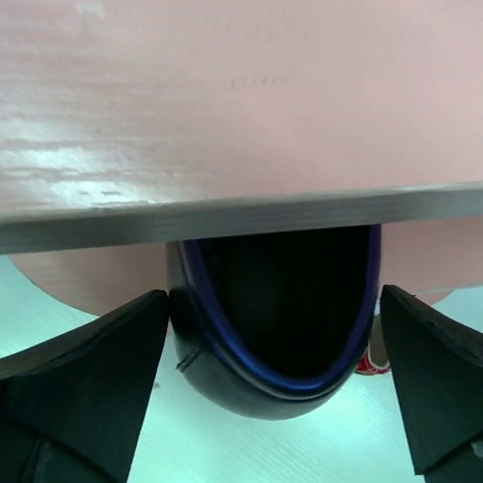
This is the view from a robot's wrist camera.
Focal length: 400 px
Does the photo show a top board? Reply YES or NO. YES
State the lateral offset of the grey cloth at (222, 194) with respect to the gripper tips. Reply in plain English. There isn't a grey cloth in this view.
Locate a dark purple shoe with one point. (266, 372)
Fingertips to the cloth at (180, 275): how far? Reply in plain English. I can't spot any cloth.
